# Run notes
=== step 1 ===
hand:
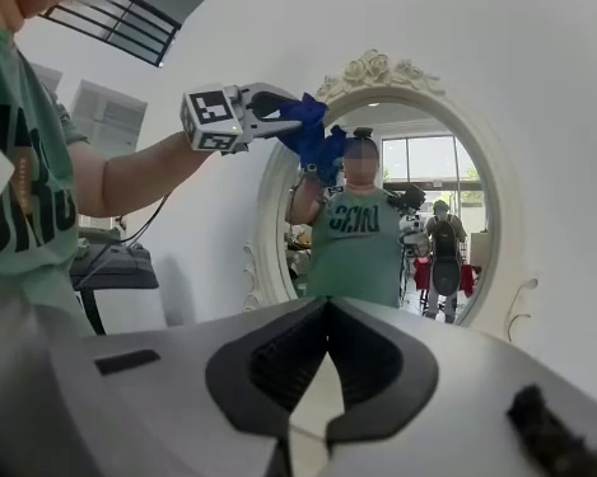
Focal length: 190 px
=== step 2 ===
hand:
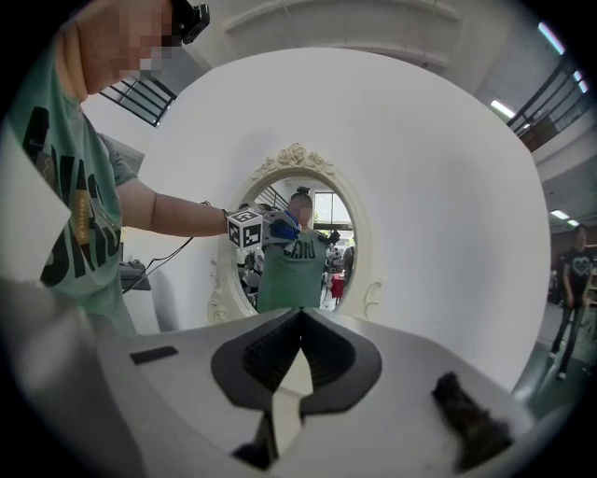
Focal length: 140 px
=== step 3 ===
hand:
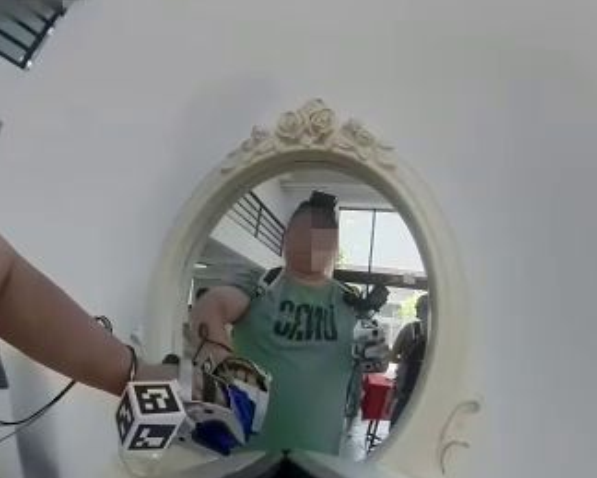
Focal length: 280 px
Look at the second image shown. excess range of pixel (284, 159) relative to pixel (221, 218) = 11 centimetres
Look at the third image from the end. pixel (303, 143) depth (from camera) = 35 centimetres
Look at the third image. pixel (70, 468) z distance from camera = 45 centimetres
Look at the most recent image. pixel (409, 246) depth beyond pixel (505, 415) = 15 centimetres
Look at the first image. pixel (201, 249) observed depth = 67 centimetres
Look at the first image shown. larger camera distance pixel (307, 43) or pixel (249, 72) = pixel (249, 72)
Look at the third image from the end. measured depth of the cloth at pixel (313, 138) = 35 centimetres
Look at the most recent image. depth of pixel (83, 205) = 66 centimetres
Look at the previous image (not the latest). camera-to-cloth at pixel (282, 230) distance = 42 centimetres
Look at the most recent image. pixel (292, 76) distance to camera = 54 centimetres
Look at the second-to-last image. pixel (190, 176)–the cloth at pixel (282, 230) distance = 68 centimetres
